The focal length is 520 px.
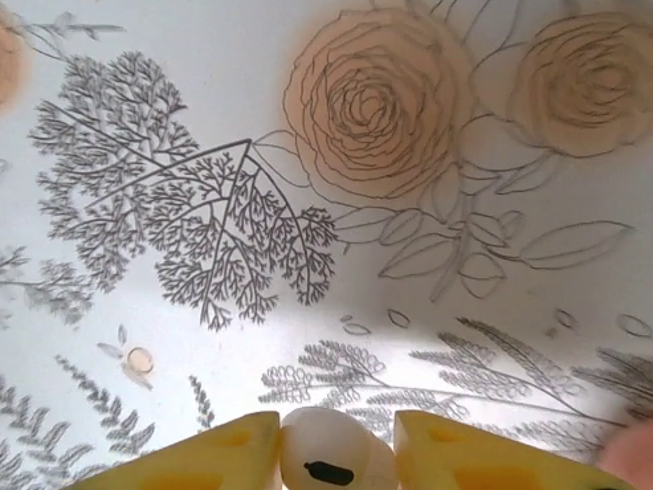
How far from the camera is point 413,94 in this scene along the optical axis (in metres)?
0.105

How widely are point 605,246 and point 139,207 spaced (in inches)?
4.18

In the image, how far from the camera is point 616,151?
0.097 m

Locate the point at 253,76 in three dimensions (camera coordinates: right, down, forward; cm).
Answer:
(-1.6, -3.7, 11.4)

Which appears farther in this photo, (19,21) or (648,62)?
(19,21)

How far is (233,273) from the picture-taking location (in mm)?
126

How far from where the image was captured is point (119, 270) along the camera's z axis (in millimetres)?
136

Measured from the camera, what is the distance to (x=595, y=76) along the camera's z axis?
9.5 centimetres

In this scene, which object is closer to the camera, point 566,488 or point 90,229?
point 566,488

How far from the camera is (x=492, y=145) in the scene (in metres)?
0.103

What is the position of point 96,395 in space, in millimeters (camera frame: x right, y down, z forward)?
(-66, 43, 148)

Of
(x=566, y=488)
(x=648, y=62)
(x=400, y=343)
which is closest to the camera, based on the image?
(x=566, y=488)

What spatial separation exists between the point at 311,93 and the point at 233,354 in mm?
67

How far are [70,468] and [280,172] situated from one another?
4.52 inches

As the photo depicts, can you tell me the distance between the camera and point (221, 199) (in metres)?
0.123

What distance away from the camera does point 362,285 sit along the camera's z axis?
11.7cm

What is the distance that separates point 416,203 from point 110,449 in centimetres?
11.4

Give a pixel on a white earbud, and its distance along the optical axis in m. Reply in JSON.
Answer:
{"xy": [329, 466], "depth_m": 0.083}
